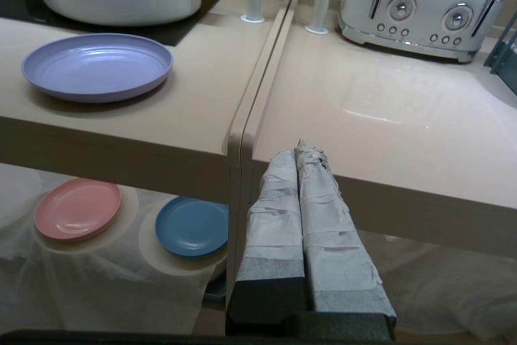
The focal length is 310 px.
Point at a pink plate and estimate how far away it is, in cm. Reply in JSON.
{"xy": [77, 207], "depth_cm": 76.5}
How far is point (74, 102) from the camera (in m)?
0.397
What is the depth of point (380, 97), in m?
0.501
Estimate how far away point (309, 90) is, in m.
0.488
